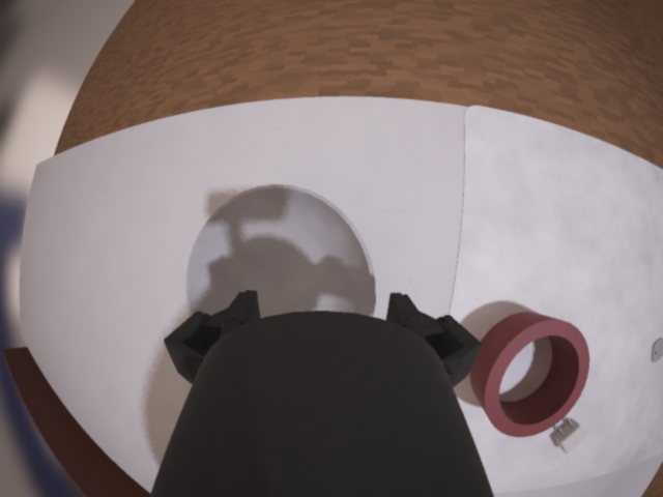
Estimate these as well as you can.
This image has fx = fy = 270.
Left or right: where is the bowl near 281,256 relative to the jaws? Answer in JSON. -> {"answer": "left"}
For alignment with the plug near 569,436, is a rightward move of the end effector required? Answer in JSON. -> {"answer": true}
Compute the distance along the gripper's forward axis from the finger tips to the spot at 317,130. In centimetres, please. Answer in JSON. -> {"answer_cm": 17.9}
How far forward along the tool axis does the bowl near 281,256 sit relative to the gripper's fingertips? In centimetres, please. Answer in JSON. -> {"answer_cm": 12.1}
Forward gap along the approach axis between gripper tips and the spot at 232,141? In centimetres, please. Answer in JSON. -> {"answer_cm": 20.6}
